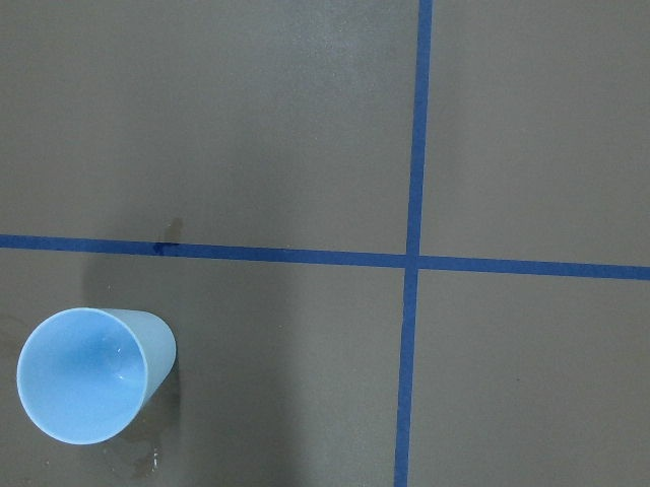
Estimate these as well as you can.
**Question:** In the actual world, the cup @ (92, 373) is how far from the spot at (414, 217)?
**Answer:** 26 cm.

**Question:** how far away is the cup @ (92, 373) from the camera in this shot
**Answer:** 33 cm.

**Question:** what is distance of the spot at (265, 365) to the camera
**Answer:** 35 cm.

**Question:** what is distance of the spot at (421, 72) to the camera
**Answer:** 35 cm.

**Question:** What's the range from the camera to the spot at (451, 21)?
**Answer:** 35 cm.

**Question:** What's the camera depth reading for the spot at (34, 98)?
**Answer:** 35 cm.

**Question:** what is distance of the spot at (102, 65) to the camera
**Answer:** 35 cm.

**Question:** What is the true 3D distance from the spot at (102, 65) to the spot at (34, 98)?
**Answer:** 6 cm.

